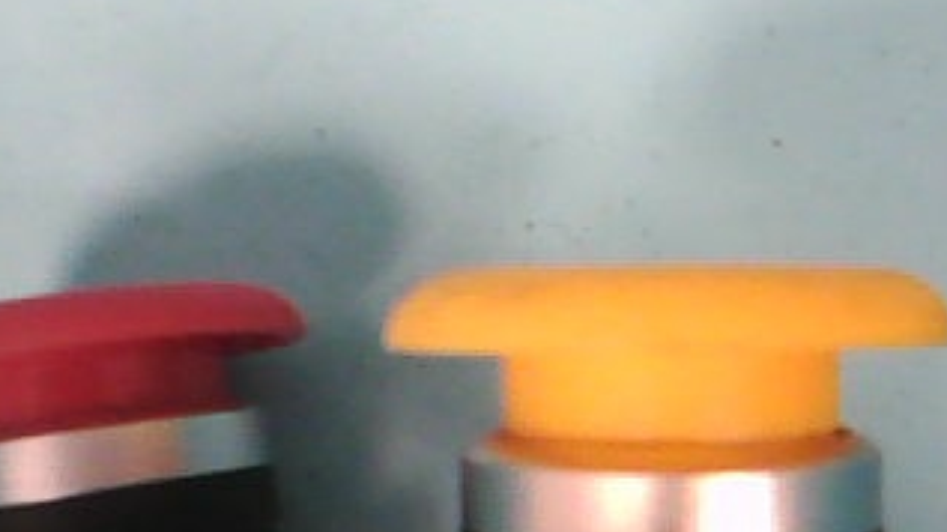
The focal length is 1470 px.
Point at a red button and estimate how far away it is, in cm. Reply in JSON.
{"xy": [88, 354], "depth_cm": 13.3}
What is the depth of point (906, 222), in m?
0.161
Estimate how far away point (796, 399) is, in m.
0.102
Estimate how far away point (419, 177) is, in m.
0.167
